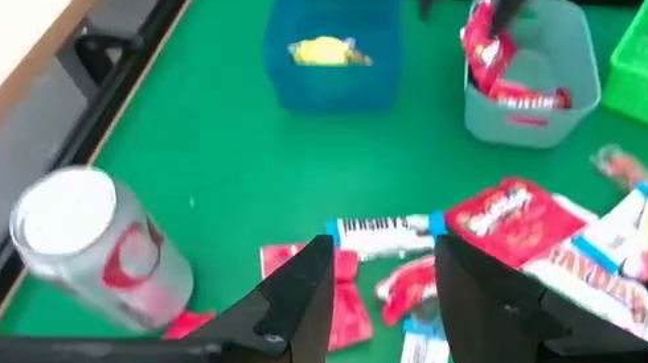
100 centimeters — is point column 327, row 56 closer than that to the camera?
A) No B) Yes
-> B
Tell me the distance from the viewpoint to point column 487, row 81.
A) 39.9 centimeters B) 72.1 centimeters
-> A
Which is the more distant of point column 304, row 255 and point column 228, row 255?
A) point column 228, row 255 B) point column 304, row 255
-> A
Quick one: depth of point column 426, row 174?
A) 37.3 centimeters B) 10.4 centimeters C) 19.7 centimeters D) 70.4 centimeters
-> A
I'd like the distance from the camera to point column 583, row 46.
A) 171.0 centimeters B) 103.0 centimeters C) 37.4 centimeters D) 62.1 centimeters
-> C
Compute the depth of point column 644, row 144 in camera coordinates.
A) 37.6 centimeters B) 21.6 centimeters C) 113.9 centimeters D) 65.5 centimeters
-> A
